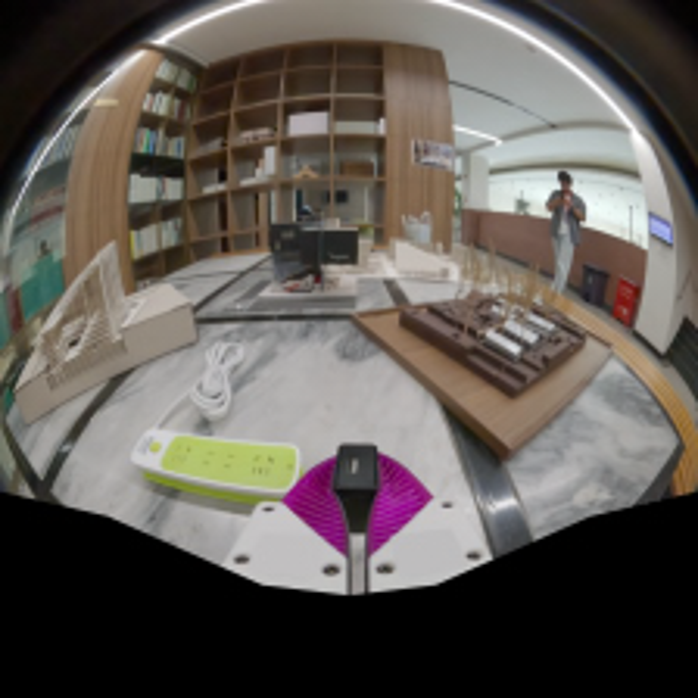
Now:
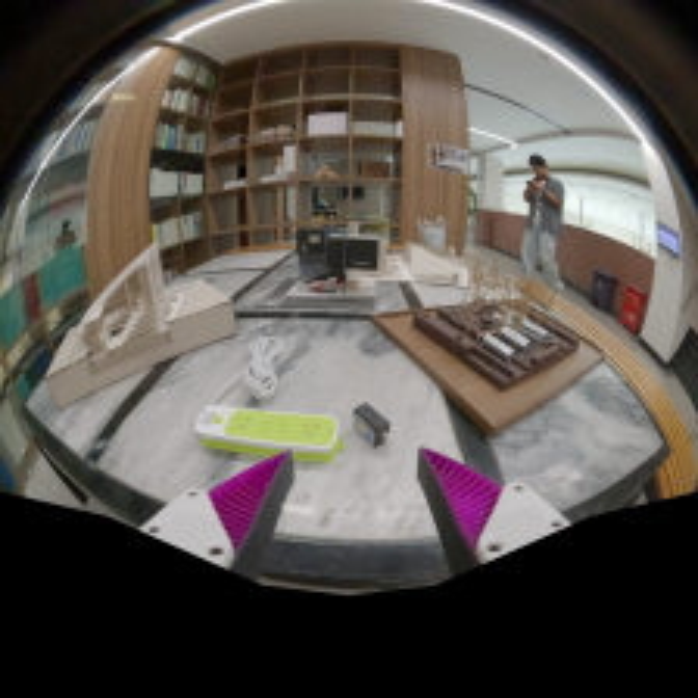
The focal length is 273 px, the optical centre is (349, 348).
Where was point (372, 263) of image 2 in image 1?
[351, 256]
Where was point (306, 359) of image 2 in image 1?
[271, 369]
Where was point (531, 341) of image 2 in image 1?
[538, 336]
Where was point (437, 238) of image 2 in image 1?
[423, 234]
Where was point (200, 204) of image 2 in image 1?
[181, 209]
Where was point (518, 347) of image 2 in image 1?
[526, 344]
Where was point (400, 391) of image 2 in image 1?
[386, 405]
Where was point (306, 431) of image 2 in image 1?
[258, 467]
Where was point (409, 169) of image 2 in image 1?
[393, 167]
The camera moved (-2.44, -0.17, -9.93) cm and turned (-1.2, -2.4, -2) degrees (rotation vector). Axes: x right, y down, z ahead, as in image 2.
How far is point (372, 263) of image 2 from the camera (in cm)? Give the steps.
In image 1: (351, 256)
Lens distortion: small
Without the rotation = (351, 256) rotated by (1.2, 2.4, 2) degrees = (366, 250)
Disparity in y = 250 - 263 = -13 px
Pixels from centre = 250 - 348 = -98 px
Depth = (focal length × move down - pixels from centre × move ahead) / disparity = (273 × (-0.17) - (-98) × (-9.93)) / (-13) = (-46.41 - 973.14) / (-13) = -1019.55 / (-13) = 78.4 cm
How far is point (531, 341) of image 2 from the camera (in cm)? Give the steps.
In image 1: (538, 336)
Lens distortion: too large to triangulate
Depth by eye ≈ 52.7 cm
